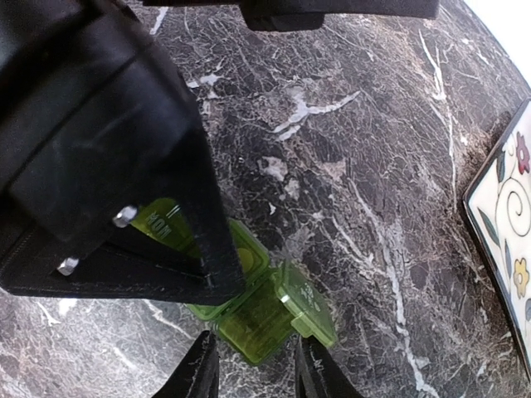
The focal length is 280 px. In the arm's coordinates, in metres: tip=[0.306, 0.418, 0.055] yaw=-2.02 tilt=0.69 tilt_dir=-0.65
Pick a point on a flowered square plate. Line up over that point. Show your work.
Flowered square plate: at (499, 195)
Where the gripper would land: (253, 334)
Offset right in the picture ≈ 0.193 m
Offset up in the picture ≈ 0.070 m
Picture right, in the arm's axes = (cos(yaw), sin(yaw)) = (cos(-2.02), sin(-2.02)) = (-0.434, -0.901)
Picture up, in the arm's axes = (-sin(yaw), cos(yaw)) = (0.901, -0.434)
Move = offset right × picture right + offset up × picture up = 0.193 × (-0.434, -0.901) + 0.070 × (0.901, -0.434) = (-0.021, -0.204) m
New position = tip + move = (0.306, 0.418) + (-0.021, -0.204) = (0.285, 0.214) m
Length of the move = √((-0.021)² + (-0.204)²) = 0.205 m
Already lined up (within 0.02 m)? 0.205 ≥ 0.02, so no
